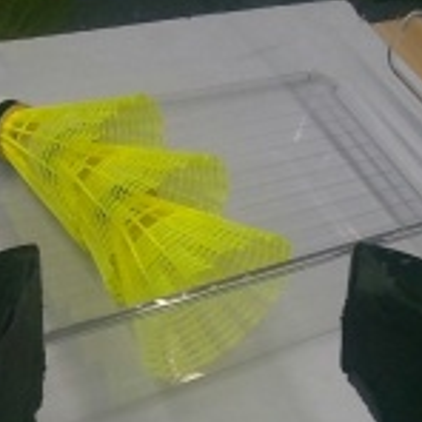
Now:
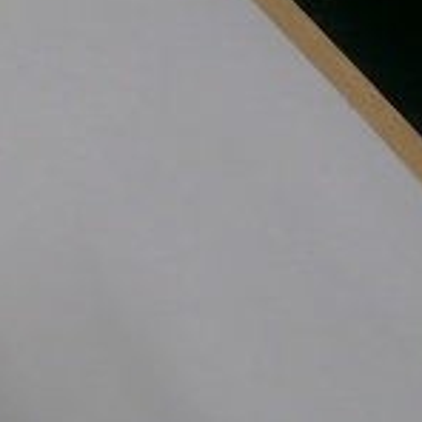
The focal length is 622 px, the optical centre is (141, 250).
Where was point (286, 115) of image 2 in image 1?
out of view
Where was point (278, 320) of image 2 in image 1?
out of view
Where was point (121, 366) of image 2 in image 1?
out of view
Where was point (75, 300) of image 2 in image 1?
out of view
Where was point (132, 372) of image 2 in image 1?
out of view
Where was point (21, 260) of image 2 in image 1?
out of view
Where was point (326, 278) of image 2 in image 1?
out of view
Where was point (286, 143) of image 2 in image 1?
out of view
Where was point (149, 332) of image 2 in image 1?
out of view
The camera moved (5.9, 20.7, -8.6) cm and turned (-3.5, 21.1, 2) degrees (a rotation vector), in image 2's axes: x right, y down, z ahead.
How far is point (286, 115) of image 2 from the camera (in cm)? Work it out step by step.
In image 1: out of view, so can't triangulate
Depth ~ 37.6 cm
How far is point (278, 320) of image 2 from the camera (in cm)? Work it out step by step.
In image 1: out of view, so can't triangulate
Depth ~ 27.3 cm
